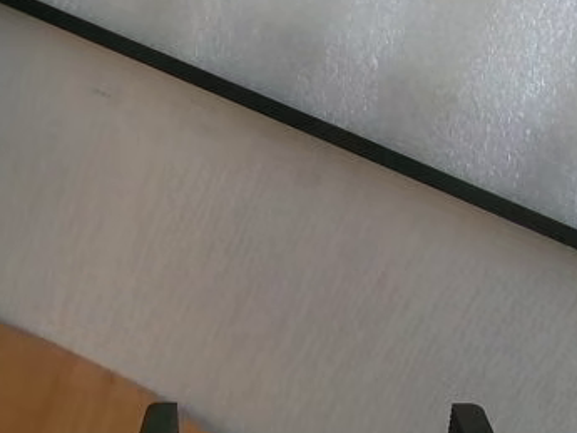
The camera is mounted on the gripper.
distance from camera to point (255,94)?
42.6 cm or so.
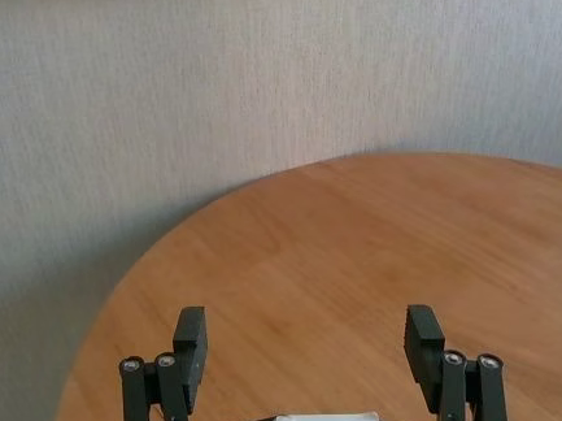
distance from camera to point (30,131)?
45.0 cm or so.
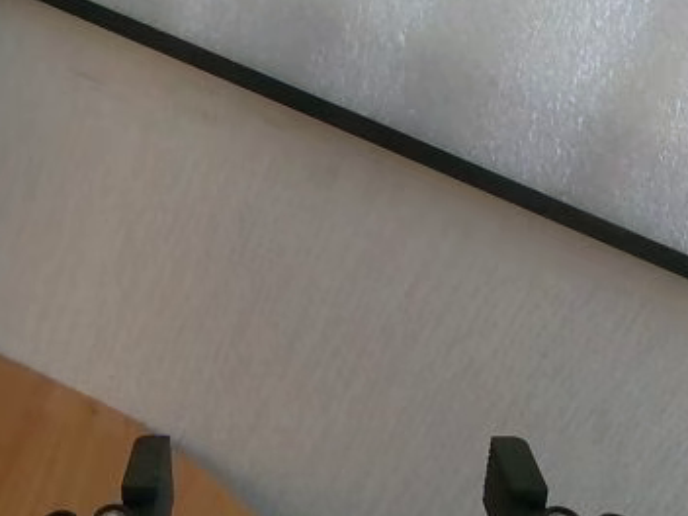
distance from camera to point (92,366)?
51.4 cm or so.
